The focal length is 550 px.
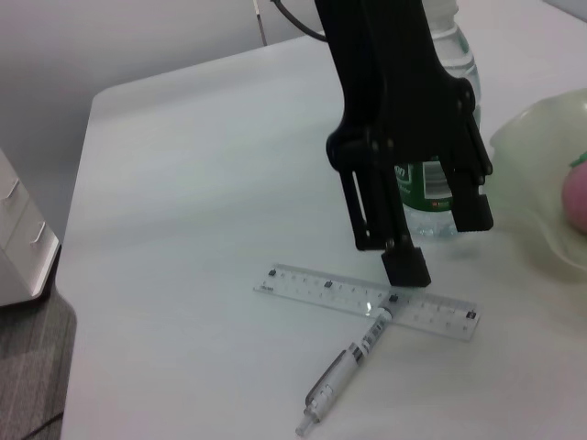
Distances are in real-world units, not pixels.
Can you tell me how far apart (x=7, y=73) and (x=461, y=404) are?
2.316 ft

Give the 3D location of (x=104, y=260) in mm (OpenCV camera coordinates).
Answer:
(-164, 33, 470)

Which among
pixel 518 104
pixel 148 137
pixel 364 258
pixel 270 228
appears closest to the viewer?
pixel 364 258

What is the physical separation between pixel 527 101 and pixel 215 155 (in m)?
0.310

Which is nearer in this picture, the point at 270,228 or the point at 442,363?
the point at 442,363

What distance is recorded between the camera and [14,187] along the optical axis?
5.477ft

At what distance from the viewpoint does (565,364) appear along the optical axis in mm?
315

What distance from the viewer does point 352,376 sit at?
0.333m

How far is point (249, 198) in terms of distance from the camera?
0.499 metres

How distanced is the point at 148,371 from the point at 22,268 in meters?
1.427

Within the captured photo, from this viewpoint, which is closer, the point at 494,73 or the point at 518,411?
the point at 518,411

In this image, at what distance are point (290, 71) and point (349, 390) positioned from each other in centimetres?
47.1

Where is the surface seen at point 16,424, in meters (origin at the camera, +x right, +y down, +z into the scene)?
(-0.676, 0.488, 1.340)

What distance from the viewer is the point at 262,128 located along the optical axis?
59.5 centimetres

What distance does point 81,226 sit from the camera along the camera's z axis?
20.27 inches

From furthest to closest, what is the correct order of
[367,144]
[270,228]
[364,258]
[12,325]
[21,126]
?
[12,325] → [21,126] → [270,228] → [364,258] → [367,144]

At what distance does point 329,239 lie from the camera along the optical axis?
43.5 cm

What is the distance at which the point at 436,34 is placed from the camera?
334 mm

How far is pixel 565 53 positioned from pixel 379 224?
1.436 ft

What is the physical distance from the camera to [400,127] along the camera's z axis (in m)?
0.268

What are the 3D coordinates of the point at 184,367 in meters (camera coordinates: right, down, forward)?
(-0.075, 0.095, 0.364)

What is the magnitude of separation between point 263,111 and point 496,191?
0.323 metres

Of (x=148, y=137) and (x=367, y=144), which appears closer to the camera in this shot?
(x=367, y=144)
